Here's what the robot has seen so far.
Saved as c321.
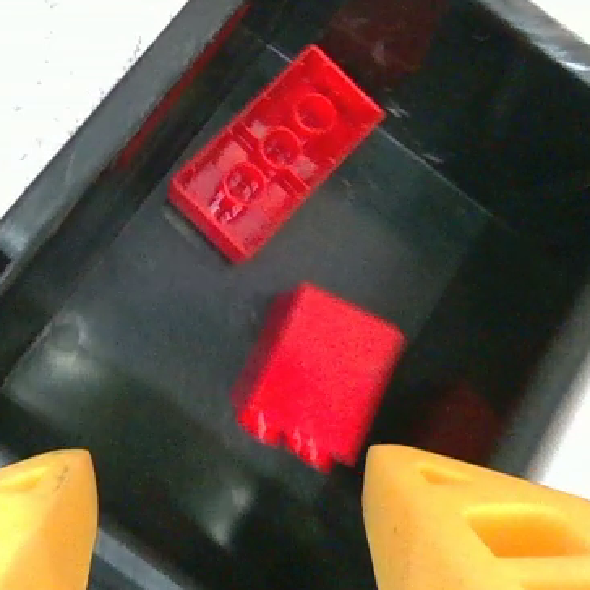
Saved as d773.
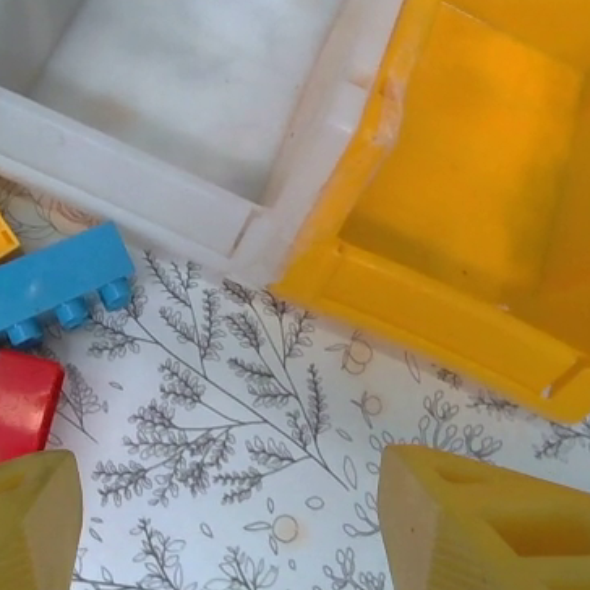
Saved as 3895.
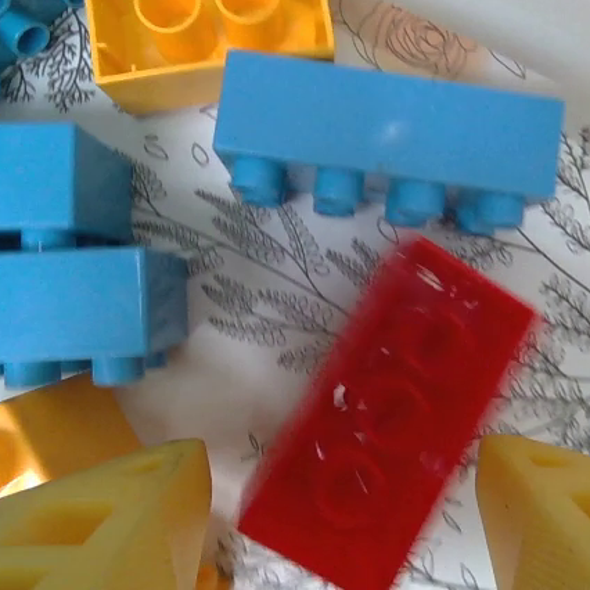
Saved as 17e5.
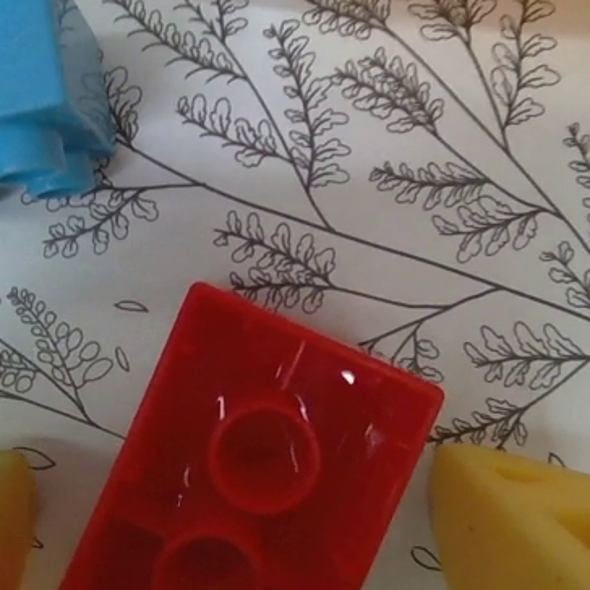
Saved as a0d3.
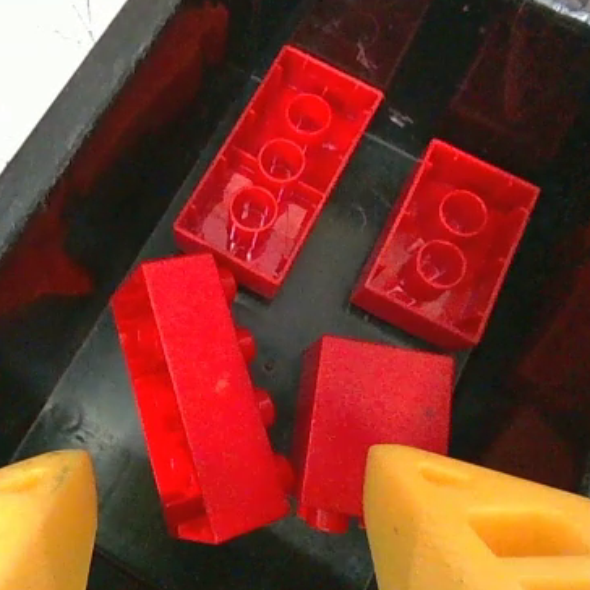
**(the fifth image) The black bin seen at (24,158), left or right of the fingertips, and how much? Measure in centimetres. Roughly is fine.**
4 cm left, more or less.

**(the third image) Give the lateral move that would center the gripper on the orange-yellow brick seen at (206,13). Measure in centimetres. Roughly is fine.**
Around 3 cm left.

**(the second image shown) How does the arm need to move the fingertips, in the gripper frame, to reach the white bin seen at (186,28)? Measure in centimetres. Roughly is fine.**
Roughly 1 cm left, 4 cm up and 21 cm forward.

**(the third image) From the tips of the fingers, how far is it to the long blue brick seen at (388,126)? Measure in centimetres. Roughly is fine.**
roughly 6 cm

